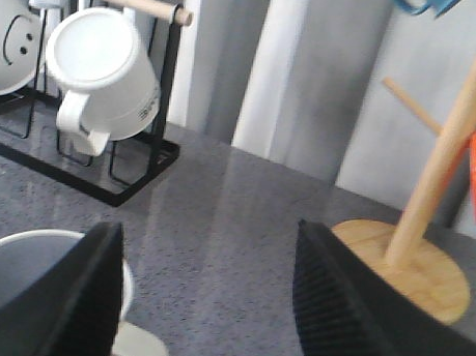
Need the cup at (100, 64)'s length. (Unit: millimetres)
116
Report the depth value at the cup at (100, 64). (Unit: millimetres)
409
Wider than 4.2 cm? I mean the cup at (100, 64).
Yep.
